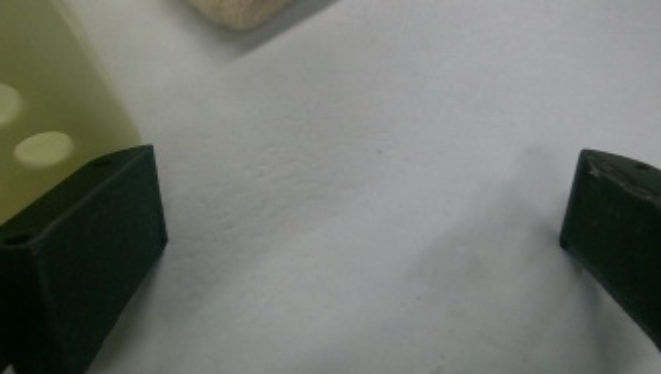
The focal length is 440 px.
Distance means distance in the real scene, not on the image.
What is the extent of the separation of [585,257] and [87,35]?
5.23 inches

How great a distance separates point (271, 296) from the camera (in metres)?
0.09

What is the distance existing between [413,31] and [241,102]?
5.2 centimetres

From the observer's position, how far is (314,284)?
0.10 meters

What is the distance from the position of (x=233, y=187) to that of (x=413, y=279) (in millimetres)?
46

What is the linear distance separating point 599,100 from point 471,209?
49mm

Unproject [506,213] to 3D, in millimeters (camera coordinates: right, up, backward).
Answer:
(41, -6, -101)

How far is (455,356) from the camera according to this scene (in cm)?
8.9

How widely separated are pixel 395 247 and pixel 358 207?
0.49 inches

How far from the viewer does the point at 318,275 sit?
0.313ft

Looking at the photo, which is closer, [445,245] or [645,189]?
[645,189]

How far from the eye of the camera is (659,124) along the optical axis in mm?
112

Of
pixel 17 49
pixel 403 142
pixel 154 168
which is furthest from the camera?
pixel 403 142

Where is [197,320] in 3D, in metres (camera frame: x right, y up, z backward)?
(-0.028, -0.028, -0.092)

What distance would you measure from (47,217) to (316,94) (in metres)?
0.07

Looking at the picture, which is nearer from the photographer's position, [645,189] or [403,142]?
[645,189]

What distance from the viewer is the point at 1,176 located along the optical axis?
80 millimetres

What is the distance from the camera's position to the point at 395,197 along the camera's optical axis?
0.336ft

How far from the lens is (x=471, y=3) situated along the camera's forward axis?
0.13 meters

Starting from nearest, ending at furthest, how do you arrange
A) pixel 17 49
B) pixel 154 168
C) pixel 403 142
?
pixel 17 49
pixel 154 168
pixel 403 142

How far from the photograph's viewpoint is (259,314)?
0.09 metres

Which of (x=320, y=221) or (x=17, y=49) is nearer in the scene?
(x=17, y=49)

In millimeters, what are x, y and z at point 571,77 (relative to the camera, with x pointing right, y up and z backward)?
(65, 30, -117)
